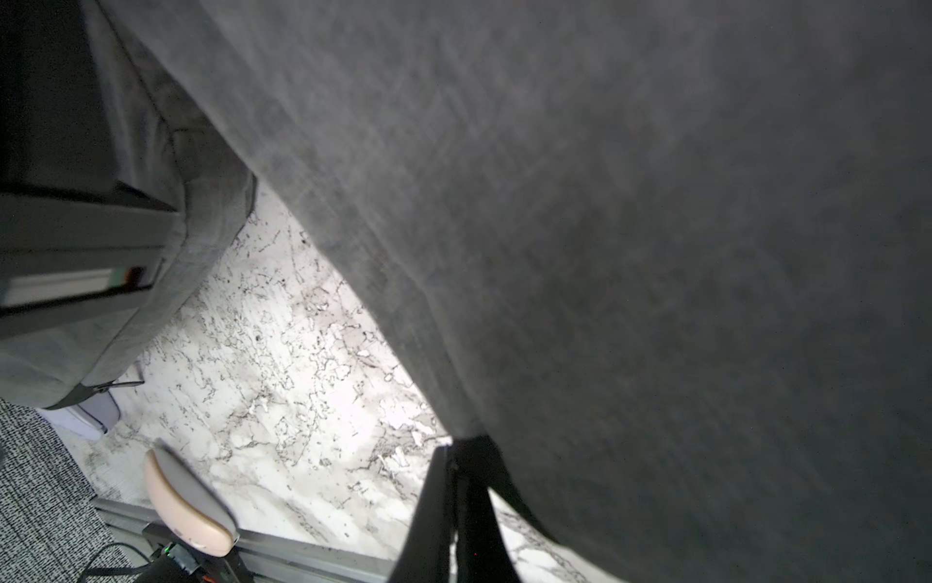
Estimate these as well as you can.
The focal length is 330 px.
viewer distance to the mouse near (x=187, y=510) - 10.6 in
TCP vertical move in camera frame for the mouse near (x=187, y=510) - down
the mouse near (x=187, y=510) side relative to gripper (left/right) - left
